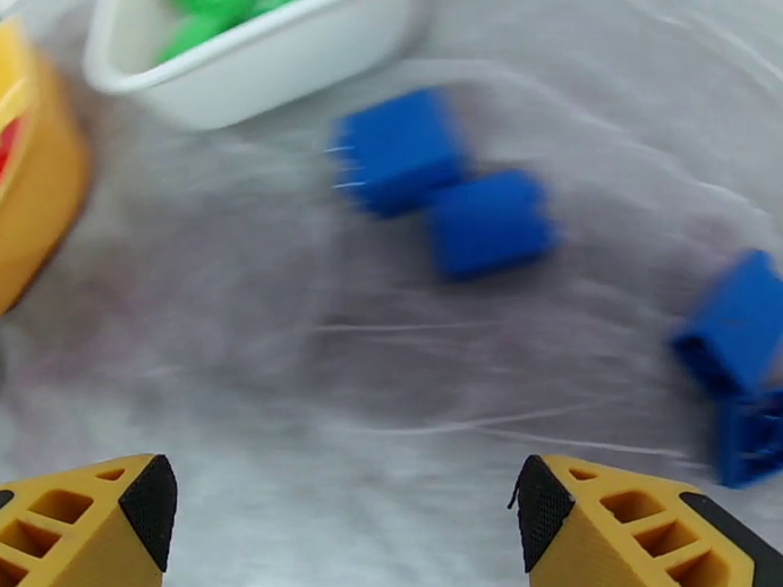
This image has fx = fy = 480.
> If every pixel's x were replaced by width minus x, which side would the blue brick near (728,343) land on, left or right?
Left
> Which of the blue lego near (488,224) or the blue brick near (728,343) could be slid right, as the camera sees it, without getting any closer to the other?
The blue brick
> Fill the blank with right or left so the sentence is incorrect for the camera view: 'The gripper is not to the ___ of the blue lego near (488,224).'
Left
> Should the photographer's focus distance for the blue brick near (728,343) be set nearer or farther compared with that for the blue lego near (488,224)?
Nearer
